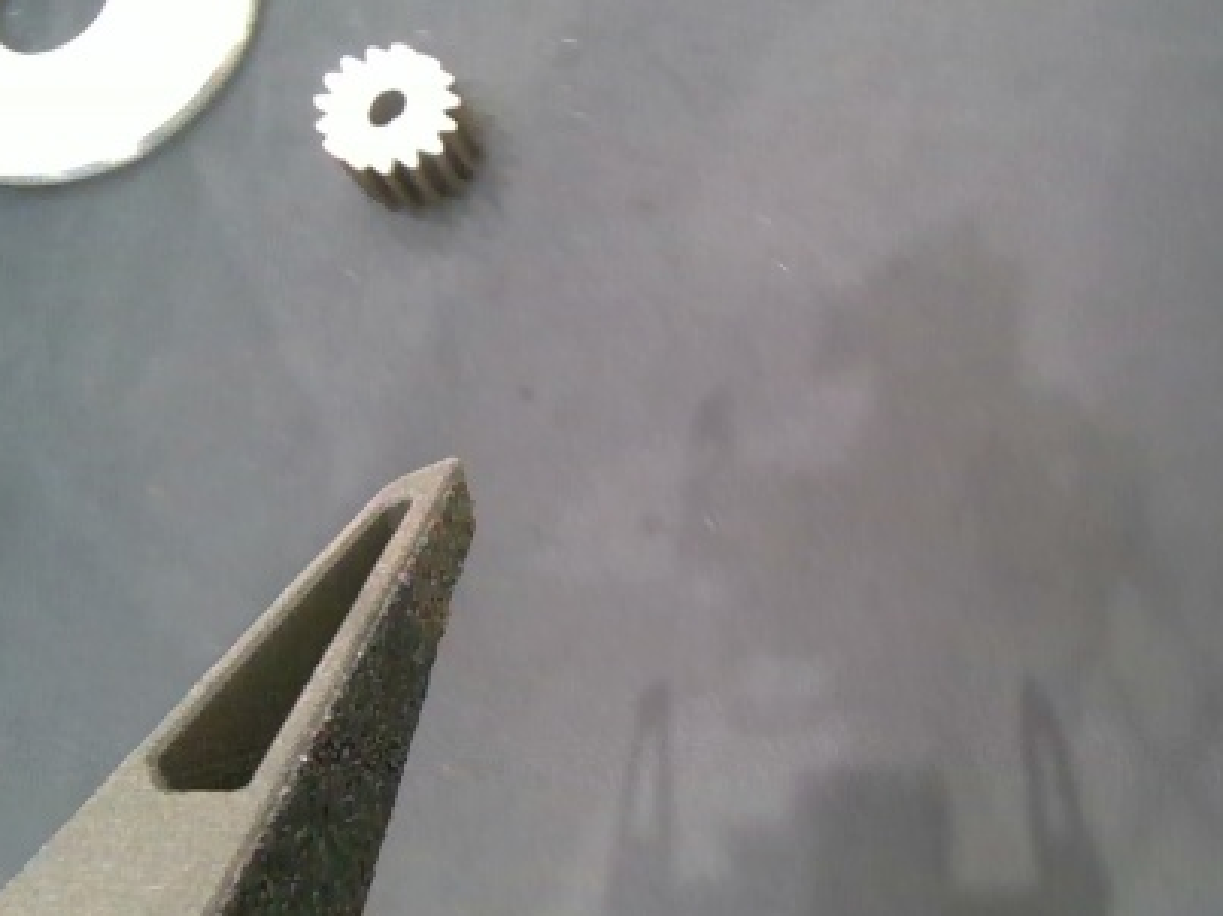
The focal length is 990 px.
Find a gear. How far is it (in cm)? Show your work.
Pixel: (392, 125)
Opposite edges: (365, 53), (425, 203)
Size in the image = √((425 − 365)² + (203 − 53)²) = 162 px
Real size ≈ 4.7 cm
Depth = focal length × real size / size in the image = 990 × 4.7 / 162 = 28.7 cm
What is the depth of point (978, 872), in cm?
25.7
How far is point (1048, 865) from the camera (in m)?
0.256
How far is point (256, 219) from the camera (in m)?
0.315
